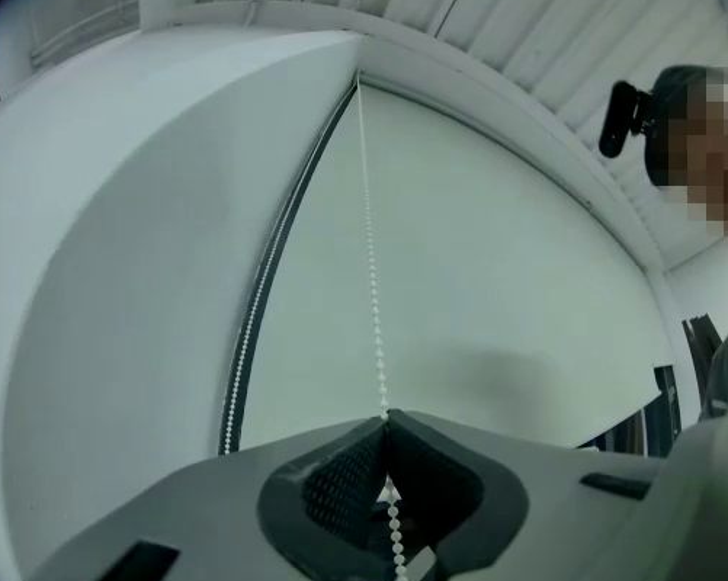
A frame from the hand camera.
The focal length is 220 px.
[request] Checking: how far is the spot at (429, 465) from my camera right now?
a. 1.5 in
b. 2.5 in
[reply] b
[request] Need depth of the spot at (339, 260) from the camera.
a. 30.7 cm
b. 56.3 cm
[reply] a
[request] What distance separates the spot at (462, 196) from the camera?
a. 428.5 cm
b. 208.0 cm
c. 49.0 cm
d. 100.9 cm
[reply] c
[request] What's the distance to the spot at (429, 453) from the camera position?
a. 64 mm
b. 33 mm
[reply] a
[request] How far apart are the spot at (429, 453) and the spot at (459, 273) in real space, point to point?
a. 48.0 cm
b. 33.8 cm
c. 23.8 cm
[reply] b
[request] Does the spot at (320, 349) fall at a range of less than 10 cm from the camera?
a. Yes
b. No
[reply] b
